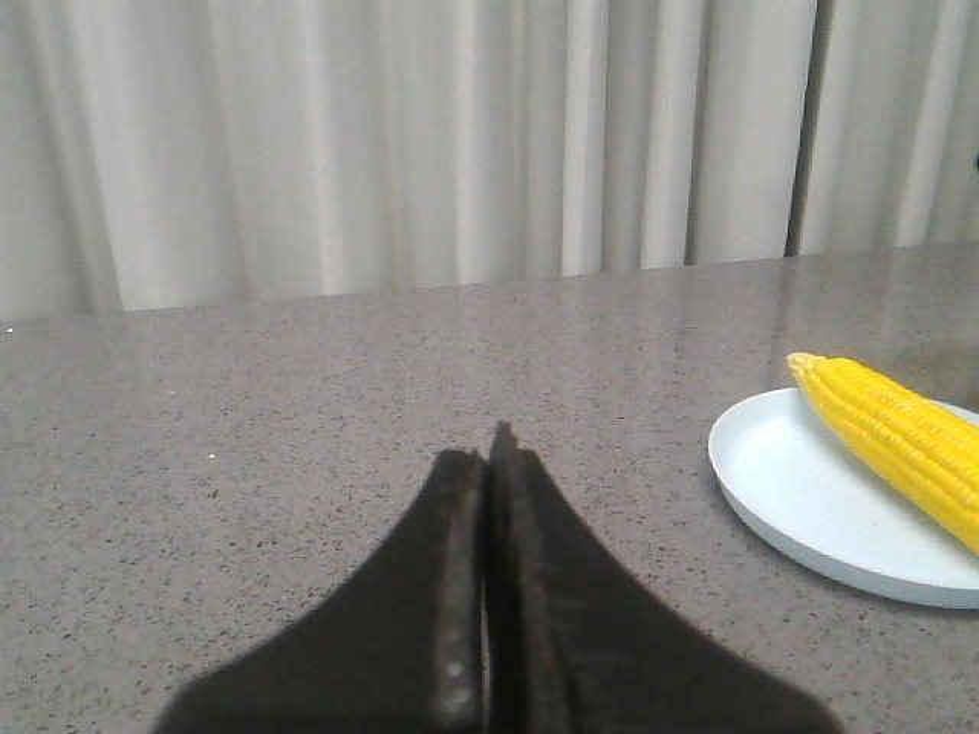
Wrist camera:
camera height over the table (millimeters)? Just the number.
244
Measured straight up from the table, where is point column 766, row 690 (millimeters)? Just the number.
194
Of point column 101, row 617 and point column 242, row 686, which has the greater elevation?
point column 242, row 686
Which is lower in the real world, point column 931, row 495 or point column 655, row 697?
point column 931, row 495
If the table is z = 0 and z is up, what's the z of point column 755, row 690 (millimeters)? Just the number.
194
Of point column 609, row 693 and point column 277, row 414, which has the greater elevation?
point column 609, row 693
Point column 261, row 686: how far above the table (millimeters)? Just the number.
197
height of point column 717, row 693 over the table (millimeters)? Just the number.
194
